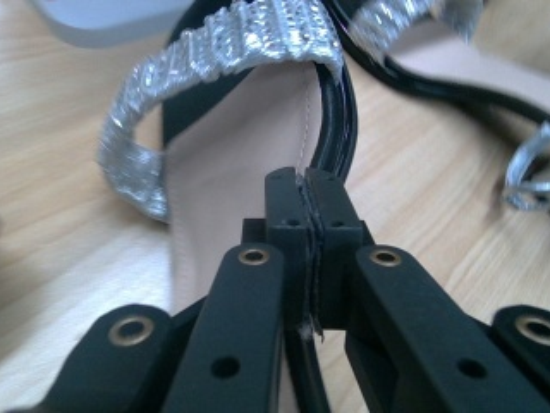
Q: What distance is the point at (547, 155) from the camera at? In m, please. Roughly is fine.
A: 0.26m
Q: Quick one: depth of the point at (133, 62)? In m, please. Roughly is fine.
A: 0.21m
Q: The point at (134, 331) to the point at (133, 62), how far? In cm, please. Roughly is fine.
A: 18cm
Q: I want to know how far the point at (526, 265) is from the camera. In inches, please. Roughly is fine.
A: 8in
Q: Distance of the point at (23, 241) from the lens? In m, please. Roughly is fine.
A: 0.15m
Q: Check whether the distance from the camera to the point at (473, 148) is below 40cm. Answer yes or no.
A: yes
